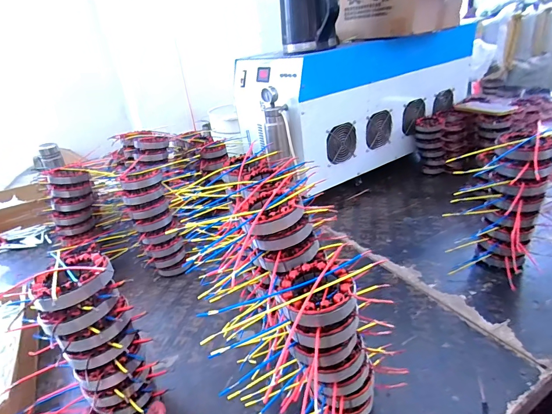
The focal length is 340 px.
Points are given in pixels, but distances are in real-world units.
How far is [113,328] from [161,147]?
21.90 inches

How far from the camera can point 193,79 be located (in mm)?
1522

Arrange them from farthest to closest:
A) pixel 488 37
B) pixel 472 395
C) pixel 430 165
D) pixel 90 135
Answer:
pixel 488 37 → pixel 90 135 → pixel 430 165 → pixel 472 395

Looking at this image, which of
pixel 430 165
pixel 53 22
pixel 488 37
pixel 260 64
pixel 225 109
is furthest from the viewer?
pixel 488 37

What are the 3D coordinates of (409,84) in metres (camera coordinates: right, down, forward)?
(0.423, -0.391, 1.082)

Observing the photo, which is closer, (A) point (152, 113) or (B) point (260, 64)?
(B) point (260, 64)

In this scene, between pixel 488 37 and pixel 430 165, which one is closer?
pixel 430 165

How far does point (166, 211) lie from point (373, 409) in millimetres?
547

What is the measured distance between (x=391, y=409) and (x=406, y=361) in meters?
0.085

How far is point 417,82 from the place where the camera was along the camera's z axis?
1.105 metres

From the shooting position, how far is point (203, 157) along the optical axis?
92.5 cm

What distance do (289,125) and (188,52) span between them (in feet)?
2.751

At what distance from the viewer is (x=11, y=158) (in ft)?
5.397

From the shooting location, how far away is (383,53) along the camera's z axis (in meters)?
0.926

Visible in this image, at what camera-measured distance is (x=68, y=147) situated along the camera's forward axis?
1.767 m

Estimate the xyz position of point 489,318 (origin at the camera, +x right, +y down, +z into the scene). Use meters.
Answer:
(0.367, 0.192, 0.592)

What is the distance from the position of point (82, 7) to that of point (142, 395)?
5.702ft

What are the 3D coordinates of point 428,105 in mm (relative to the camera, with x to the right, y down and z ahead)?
(513, -342, 1149)

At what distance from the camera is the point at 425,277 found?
0.692 meters

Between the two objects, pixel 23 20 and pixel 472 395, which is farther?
pixel 23 20

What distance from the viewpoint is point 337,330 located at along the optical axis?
1.219ft

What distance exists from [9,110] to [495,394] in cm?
211.1

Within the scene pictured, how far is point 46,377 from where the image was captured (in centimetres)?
56.9
